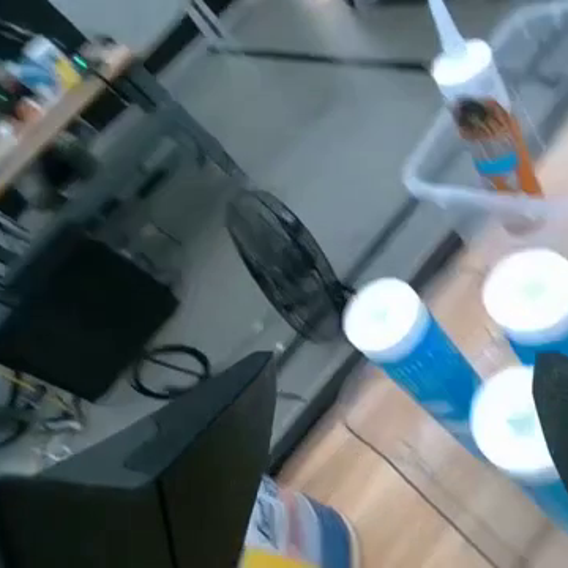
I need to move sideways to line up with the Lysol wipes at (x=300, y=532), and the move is 58 mm to the left.
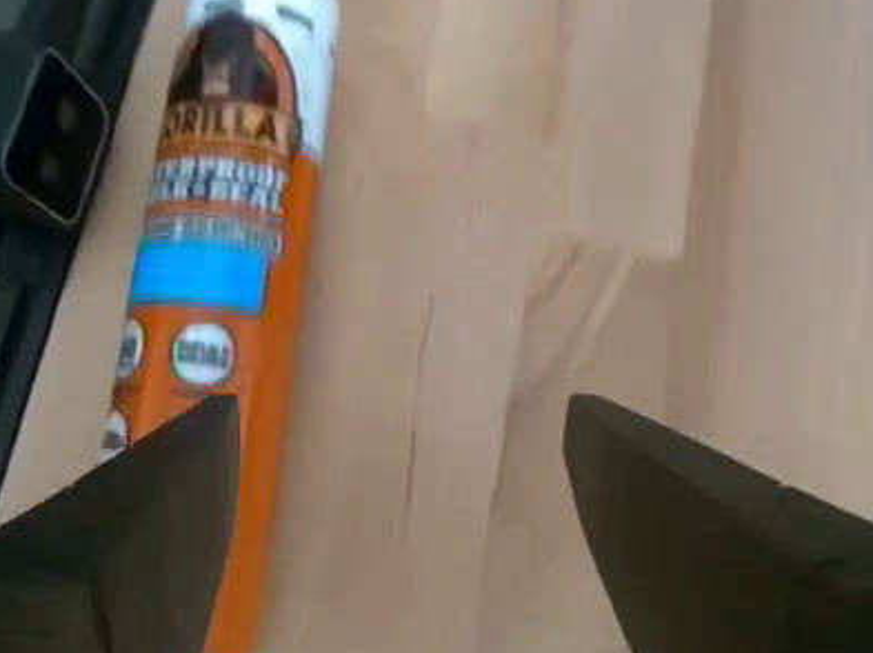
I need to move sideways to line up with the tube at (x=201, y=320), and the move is 47 mm to the left.
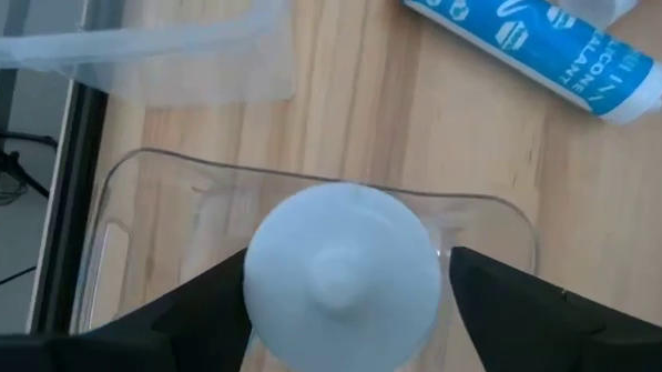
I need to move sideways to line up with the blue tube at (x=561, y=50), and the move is 158 mm to the right.
